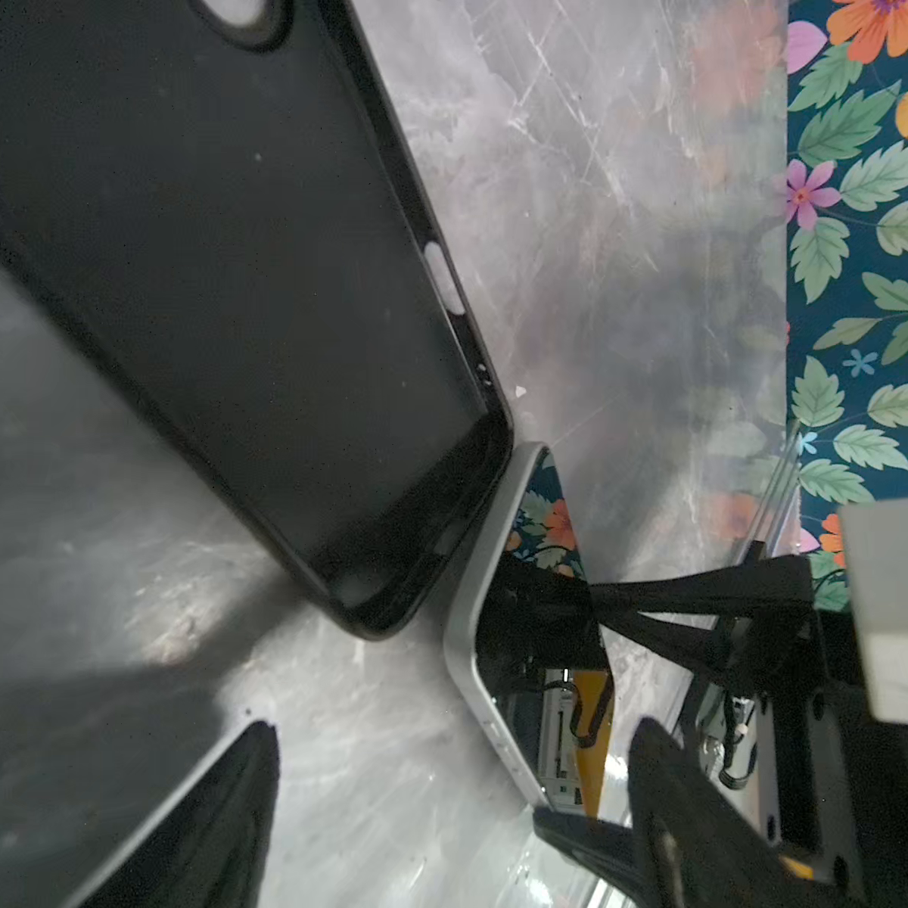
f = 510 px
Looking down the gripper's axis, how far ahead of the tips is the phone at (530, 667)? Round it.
5 centimeters
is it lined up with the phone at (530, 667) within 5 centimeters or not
Yes
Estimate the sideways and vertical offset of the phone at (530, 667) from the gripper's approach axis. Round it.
Right 2 centimeters; down 3 centimeters
